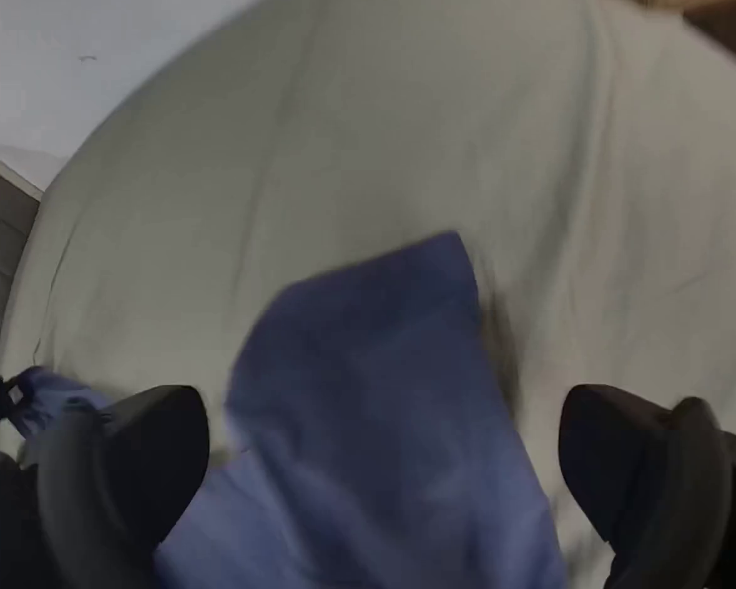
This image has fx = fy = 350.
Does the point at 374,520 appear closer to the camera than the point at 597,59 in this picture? Yep
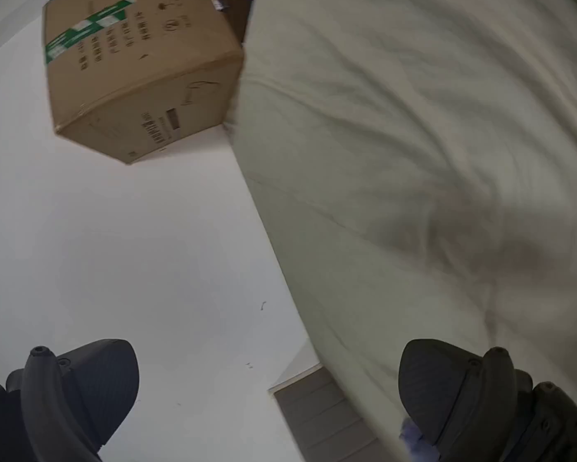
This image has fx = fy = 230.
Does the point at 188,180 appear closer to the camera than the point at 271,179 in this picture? Nope
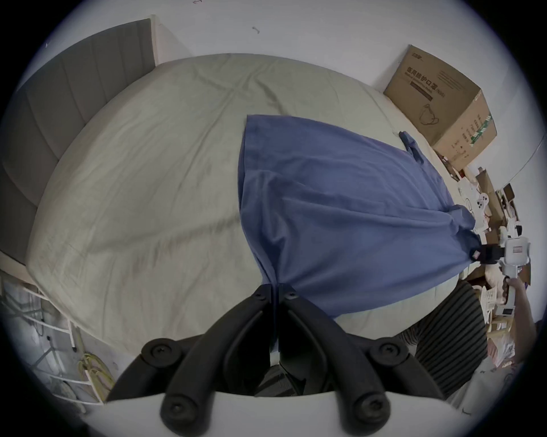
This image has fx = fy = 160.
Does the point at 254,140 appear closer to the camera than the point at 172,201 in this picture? Nope
